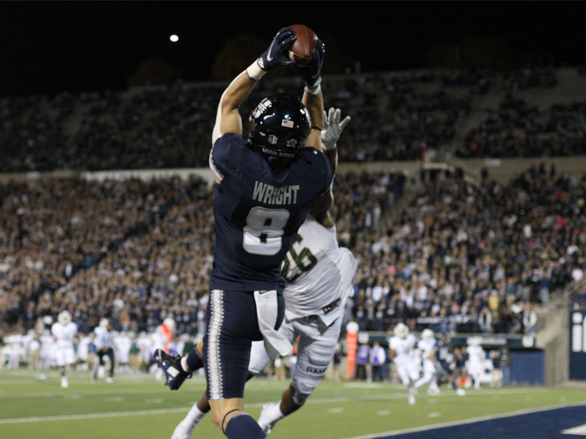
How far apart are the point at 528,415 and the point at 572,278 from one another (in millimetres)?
13596

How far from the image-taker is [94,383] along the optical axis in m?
21.9

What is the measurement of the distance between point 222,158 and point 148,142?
37185mm

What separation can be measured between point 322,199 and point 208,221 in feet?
90.6

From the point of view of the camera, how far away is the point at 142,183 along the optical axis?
3853cm

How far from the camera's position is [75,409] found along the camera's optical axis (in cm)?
1369

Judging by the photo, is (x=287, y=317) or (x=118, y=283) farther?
(x=118, y=283)

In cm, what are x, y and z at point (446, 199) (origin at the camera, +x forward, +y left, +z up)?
(3137, -516, 66)

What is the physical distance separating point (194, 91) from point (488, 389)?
2544 cm

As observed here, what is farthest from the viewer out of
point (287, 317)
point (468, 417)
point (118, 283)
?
point (118, 283)

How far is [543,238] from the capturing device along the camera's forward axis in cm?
2802

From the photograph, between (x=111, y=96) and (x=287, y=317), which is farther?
(x=111, y=96)

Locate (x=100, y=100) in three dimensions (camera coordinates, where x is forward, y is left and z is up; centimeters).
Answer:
(4684, 975, 604)

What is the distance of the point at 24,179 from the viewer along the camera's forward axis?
4250 centimetres

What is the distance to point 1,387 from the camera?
18630mm

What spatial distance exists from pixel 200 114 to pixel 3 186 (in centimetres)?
943

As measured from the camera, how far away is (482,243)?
93.7ft

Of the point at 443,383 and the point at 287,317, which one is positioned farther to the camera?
the point at 443,383

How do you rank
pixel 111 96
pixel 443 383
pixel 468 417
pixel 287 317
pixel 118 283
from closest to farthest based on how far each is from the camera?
pixel 287 317 < pixel 468 417 < pixel 443 383 < pixel 118 283 < pixel 111 96

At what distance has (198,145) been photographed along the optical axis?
4002cm

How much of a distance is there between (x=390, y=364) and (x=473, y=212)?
603cm

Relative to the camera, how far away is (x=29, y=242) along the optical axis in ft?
121

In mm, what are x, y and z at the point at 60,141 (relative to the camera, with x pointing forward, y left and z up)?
(43809, 11020, 3681)
